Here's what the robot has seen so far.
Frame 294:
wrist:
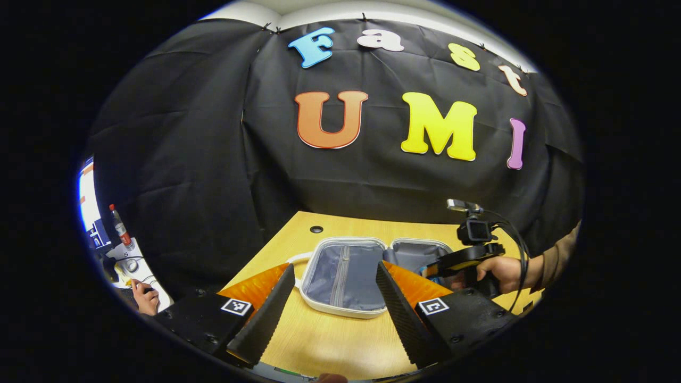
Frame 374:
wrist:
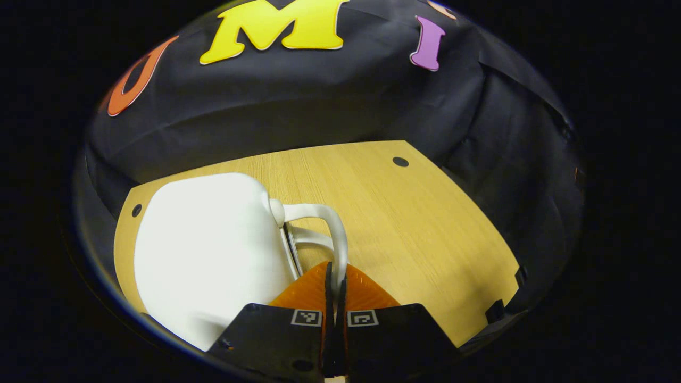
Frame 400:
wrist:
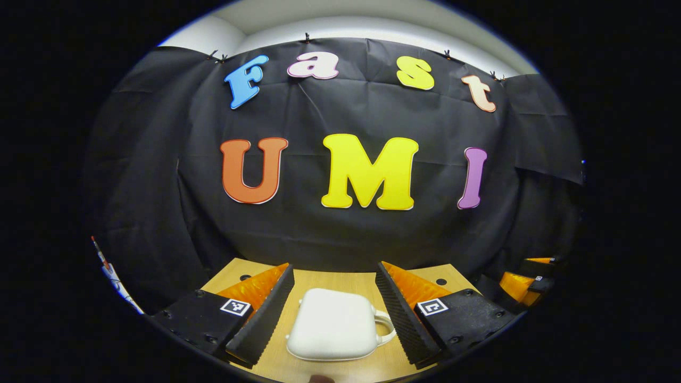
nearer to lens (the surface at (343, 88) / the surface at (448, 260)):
surface at (343, 88)
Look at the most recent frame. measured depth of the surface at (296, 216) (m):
0.610
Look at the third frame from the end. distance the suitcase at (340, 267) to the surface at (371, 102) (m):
0.665
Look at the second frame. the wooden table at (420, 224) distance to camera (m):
0.334
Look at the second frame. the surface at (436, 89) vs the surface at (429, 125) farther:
surface at (429, 125)
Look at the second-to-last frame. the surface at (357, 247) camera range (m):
0.282
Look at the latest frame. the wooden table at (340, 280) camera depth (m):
0.607
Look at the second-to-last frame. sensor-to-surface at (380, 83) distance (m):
0.373
